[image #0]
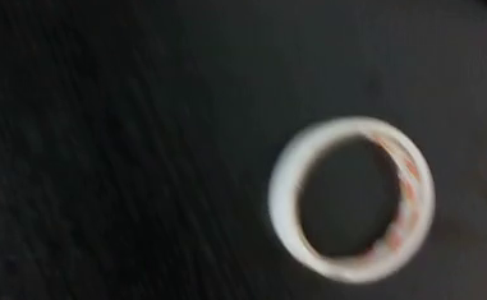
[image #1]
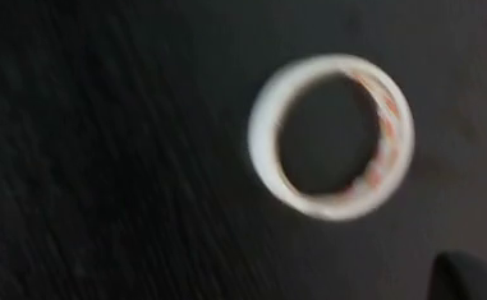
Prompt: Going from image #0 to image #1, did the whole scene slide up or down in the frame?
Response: up

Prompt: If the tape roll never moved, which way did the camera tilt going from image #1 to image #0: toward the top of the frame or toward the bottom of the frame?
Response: toward the top of the frame

